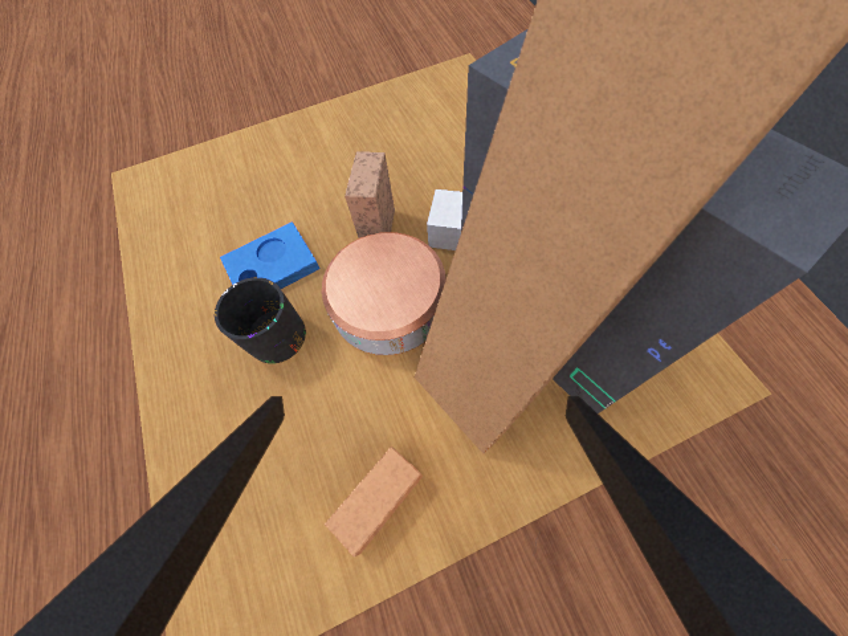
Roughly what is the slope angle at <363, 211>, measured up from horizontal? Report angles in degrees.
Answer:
90
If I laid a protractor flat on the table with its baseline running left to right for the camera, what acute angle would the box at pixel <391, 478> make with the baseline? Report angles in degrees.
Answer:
49
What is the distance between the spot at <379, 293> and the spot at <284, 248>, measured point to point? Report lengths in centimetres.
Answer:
10.6
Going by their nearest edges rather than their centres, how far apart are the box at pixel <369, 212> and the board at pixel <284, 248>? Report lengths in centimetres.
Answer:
3.6
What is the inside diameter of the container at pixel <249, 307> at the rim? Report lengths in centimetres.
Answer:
4.0
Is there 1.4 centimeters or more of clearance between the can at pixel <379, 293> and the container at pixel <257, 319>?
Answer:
yes
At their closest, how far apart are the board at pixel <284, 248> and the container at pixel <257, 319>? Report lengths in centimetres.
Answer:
1.4
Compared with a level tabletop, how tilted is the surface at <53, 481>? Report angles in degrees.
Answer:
0
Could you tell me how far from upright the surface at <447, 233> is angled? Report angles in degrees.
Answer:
1
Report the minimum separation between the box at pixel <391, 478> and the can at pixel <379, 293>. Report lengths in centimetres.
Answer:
6.3
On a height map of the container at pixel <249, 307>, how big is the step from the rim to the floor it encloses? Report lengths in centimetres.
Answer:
4.1
